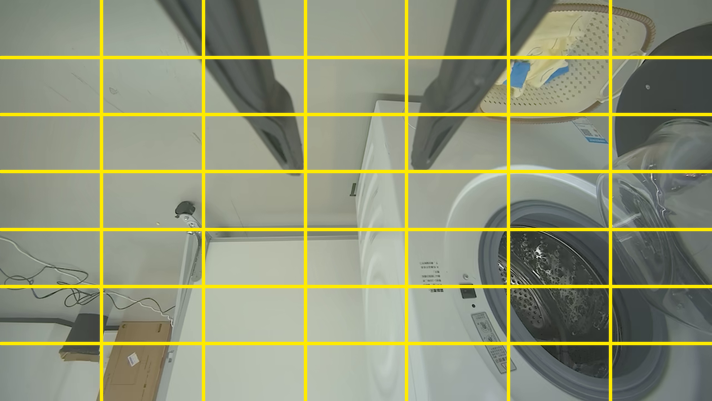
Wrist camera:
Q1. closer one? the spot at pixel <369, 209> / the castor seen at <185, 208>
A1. The spot at pixel <369, 209>

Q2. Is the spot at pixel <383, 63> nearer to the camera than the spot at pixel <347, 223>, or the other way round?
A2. The spot at pixel <383, 63>

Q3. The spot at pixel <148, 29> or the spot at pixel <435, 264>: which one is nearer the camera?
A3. The spot at pixel <435, 264>

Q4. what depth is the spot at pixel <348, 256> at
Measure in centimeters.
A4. ~108.4 cm

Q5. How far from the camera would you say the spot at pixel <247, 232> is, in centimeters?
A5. ~119.4 cm

